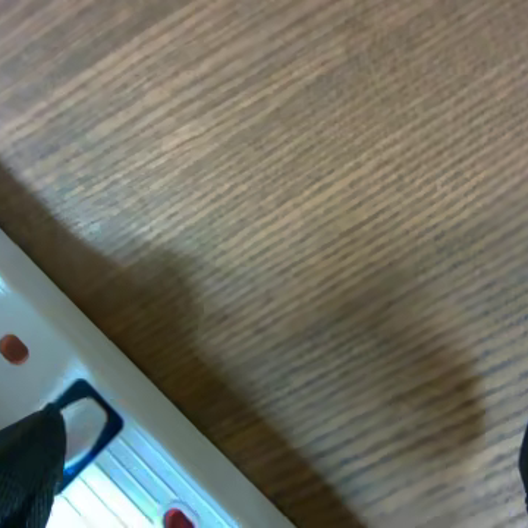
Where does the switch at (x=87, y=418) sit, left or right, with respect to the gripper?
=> left
